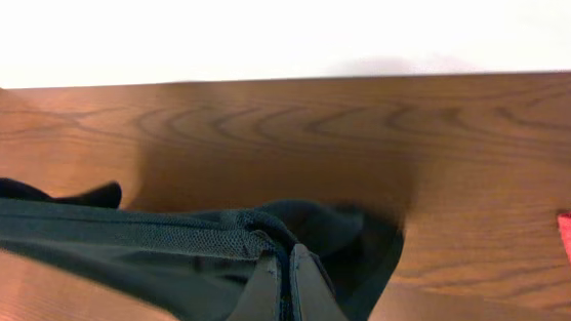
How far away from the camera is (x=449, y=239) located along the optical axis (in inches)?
18.80

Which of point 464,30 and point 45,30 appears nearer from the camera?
point 464,30

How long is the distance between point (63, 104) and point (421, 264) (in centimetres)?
88.7

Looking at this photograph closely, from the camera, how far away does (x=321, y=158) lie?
0.578m

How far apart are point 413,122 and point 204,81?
438 millimetres

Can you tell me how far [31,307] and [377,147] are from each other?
0.719m

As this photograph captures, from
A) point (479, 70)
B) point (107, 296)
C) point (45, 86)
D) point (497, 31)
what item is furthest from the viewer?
point (45, 86)

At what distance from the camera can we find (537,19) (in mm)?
430

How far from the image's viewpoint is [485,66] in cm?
53.0

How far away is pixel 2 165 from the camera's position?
32.04 inches

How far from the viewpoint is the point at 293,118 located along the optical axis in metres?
0.622

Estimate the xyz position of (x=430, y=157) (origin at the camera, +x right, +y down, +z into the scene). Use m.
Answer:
(0.228, -0.005, 0.525)

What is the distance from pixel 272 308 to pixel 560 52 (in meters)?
0.607

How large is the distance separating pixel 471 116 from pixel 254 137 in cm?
37.1

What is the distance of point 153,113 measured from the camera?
2.391 feet

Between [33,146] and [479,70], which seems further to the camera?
[33,146]

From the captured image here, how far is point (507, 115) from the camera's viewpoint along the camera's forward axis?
0.512m

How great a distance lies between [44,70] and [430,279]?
3.056 ft

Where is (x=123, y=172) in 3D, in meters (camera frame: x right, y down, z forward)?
(-0.340, 0.025, 0.695)

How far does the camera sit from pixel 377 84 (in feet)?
1.955

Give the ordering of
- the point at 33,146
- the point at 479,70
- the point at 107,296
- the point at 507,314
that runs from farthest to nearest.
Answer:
the point at 33,146
the point at 107,296
the point at 479,70
the point at 507,314

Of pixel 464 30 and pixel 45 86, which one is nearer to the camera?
pixel 464 30

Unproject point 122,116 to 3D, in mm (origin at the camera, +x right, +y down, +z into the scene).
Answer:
(-374, -101, 755)
